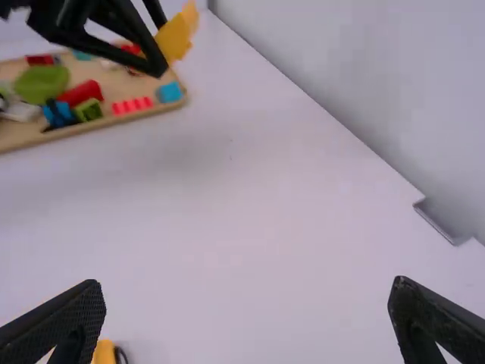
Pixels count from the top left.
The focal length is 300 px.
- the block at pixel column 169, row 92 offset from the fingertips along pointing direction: 42.1 cm
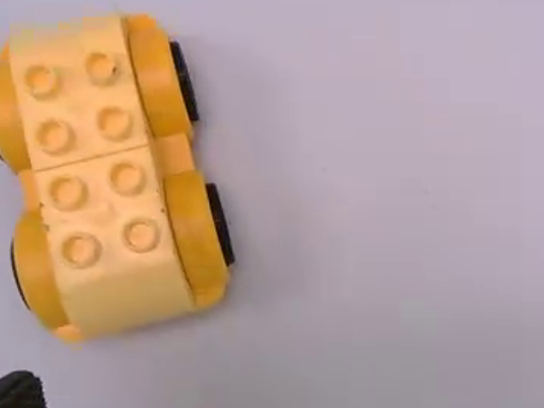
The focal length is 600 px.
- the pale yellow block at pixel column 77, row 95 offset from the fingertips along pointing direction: 8.7 cm
